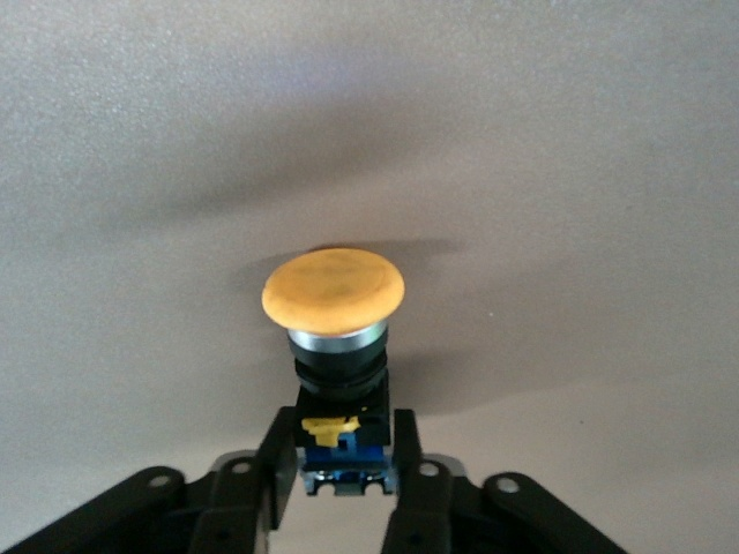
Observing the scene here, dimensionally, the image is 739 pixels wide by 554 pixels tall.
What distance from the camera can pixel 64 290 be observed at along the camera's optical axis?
0.146 m

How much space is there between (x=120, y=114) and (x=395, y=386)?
122mm

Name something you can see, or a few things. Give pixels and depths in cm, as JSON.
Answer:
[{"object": "orange-capped black push-button", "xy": [335, 330], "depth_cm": 11.3}]

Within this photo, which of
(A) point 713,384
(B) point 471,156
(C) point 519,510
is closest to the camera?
(C) point 519,510

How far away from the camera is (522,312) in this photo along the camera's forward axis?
0.147 m

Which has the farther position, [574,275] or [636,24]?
[574,275]

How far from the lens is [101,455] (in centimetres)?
18.9

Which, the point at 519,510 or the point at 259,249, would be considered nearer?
the point at 519,510

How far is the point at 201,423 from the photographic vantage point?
0.177 meters

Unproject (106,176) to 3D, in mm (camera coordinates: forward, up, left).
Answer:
(126, 30, 76)

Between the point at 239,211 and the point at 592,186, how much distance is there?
10.1cm

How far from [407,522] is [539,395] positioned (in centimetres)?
9.5

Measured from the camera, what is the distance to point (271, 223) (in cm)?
13.3

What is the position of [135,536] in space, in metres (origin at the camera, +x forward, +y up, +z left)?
(0.098, -0.056, 0.053)

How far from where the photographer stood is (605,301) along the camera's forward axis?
0.145 meters

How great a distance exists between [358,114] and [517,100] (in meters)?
0.041

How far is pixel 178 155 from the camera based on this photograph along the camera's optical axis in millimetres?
123

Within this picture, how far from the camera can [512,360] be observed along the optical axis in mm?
158
